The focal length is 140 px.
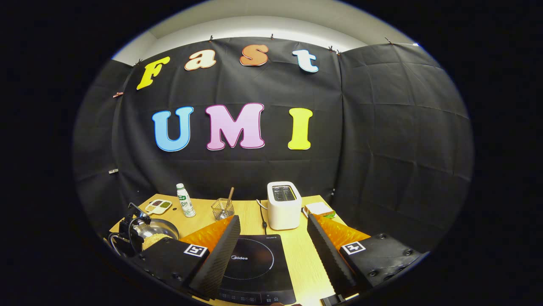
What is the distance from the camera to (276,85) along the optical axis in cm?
79.3

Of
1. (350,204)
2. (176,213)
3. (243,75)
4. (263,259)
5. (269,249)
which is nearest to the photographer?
(263,259)

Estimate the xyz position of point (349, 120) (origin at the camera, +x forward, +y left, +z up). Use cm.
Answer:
(86.6, -57.8, 30.7)

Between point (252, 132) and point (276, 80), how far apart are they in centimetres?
44.0

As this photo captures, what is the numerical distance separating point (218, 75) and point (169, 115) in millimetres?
453

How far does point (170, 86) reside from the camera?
63.5 centimetres

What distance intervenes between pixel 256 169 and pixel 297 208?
48.1 cm

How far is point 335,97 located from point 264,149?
707 millimetres

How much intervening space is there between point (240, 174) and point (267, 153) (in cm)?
23.8

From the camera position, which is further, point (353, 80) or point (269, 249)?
point (353, 80)

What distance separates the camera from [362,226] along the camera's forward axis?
698 millimetres

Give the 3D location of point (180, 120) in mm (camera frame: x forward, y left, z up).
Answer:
(718, 603, 267)

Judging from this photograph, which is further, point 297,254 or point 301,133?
point 301,133

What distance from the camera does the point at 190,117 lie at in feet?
2.402

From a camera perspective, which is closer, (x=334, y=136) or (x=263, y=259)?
(x=263, y=259)

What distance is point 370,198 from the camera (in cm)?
68.9

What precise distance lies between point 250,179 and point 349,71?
48.85 inches

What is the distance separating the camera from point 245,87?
762 millimetres

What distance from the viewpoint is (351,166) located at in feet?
2.861

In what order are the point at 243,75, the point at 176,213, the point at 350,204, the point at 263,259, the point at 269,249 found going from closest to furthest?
1. the point at 263,259
2. the point at 269,249
3. the point at 176,213
4. the point at 243,75
5. the point at 350,204

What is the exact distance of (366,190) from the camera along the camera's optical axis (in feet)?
2.405

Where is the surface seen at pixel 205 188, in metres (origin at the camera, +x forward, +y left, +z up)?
(0.848, 0.472, -0.252)

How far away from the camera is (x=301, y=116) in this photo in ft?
2.827
